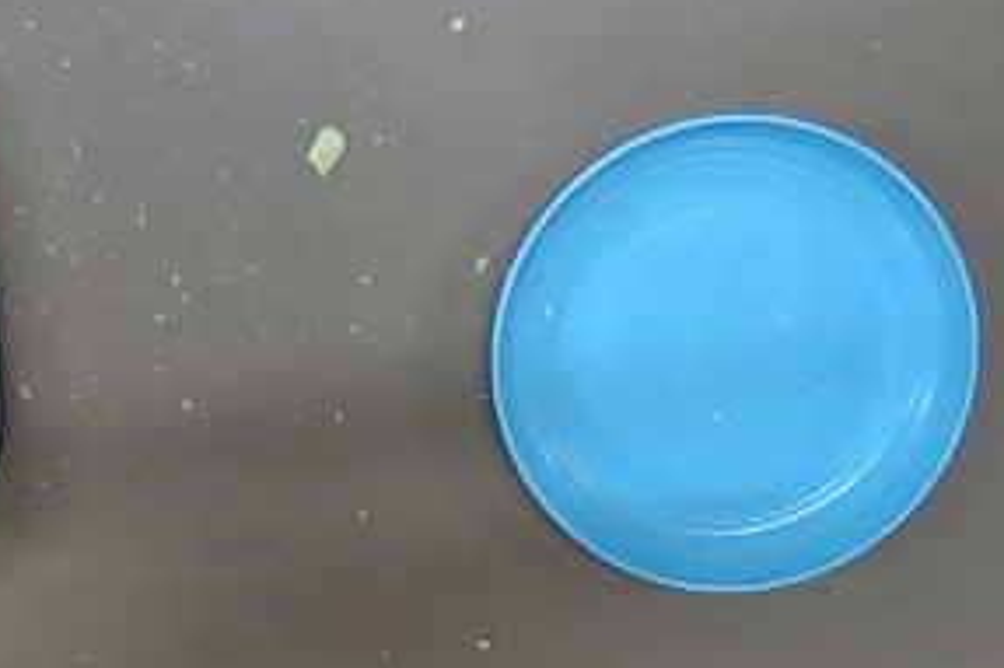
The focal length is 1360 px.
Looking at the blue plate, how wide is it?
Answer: 19.7 centimetres
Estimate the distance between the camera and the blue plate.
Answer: 56.9 centimetres
